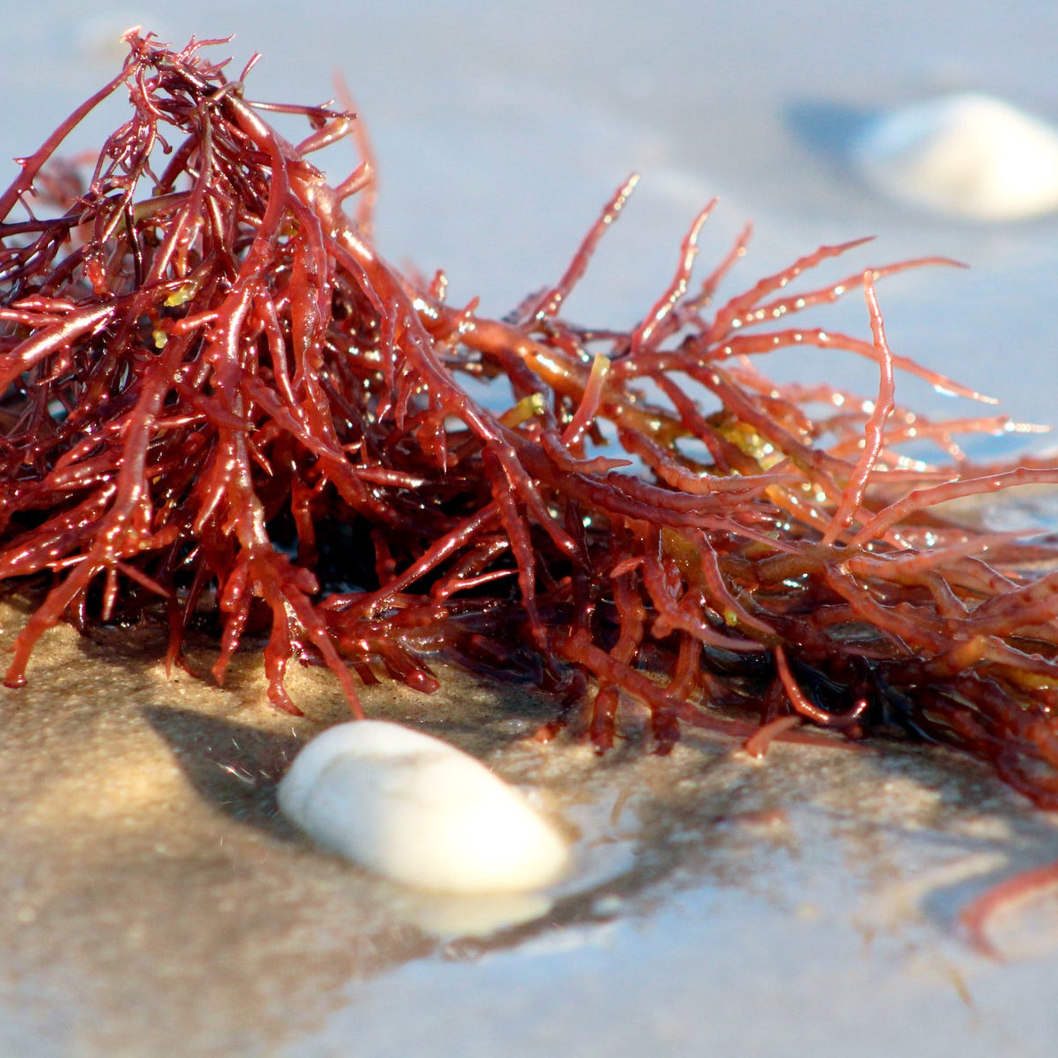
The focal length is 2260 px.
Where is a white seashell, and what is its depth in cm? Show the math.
Location: (417, 812)
Opposite edges: (290, 767), (565, 868)
Apparent size = √((565 − 290)² + (868 − 767)²) = 293 px
True size ≈ 2.3 cm
Distance = focal length × true size ÷ apparent size = 2260 × 2.3 ÷ 293 = 17.7 cm
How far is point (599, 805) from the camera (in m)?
0.187
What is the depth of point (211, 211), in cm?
20.9
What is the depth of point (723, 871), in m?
0.177
